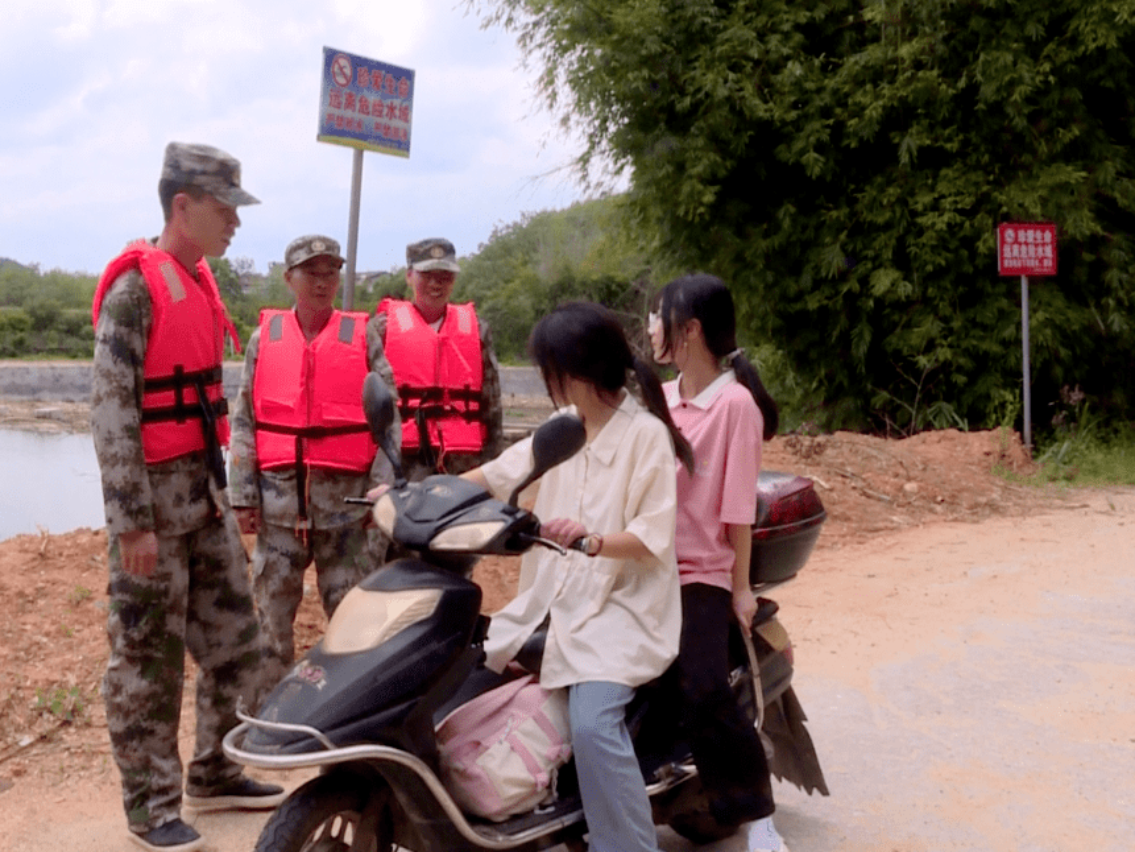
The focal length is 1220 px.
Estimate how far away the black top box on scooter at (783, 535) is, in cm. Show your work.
Edges: (789, 473), (778, 583)
True size ~ 31.7 cm
Size in pixels = sqrt((789 - 778)**2 + (583 - 473)**2) = 111 px
Depth = focal length * true size / size in pixels = 1220 * 31.7 / 111 = 348.4 cm
